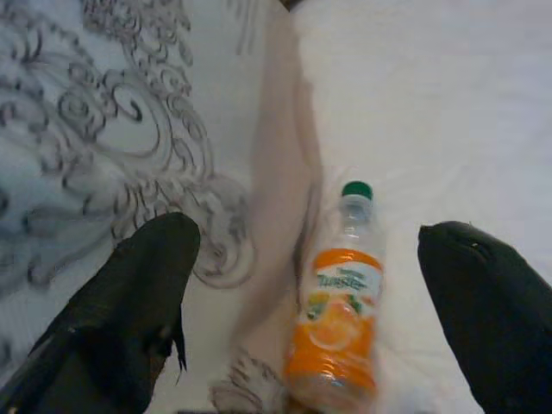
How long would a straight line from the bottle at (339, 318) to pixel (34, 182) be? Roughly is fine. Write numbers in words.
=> one hundred eighty millimetres
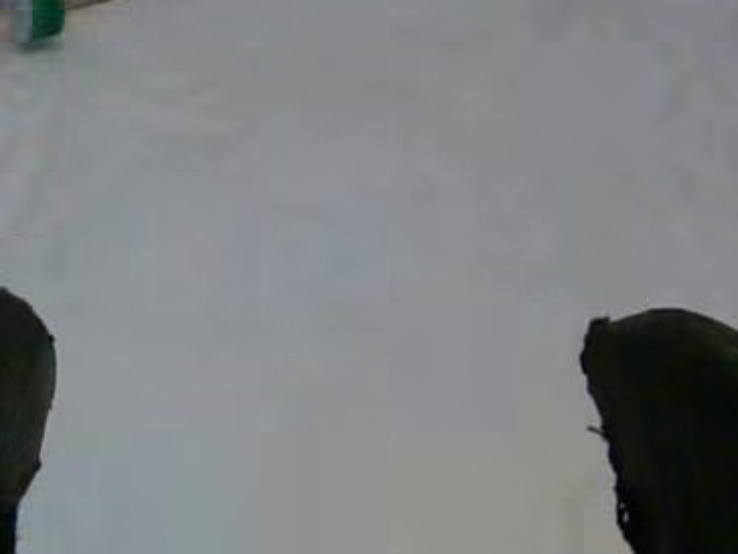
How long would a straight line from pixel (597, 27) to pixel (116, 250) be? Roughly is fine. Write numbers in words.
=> four hundred seventy-eight millimetres
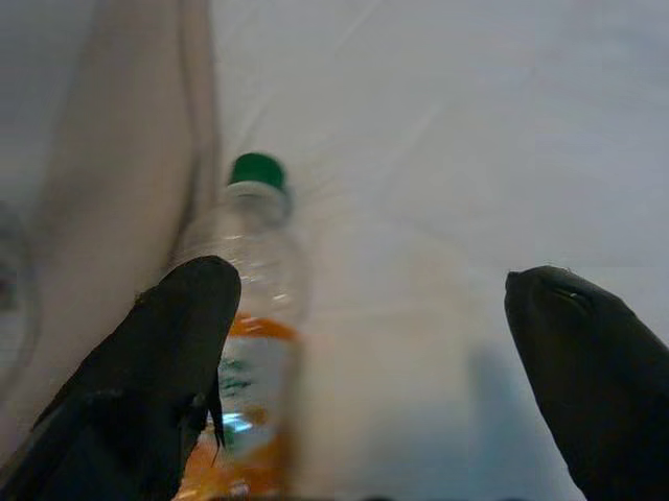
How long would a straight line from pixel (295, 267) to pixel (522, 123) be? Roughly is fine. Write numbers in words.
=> one hundred thirty millimetres
